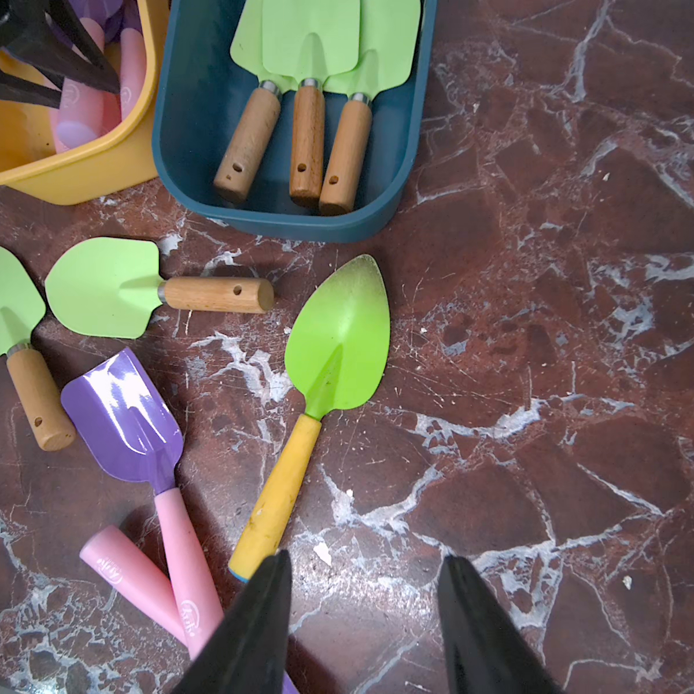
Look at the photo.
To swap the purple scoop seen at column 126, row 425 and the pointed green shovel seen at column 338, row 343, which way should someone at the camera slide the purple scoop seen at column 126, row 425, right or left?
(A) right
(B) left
A
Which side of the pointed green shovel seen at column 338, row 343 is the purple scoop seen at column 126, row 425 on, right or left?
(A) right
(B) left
B
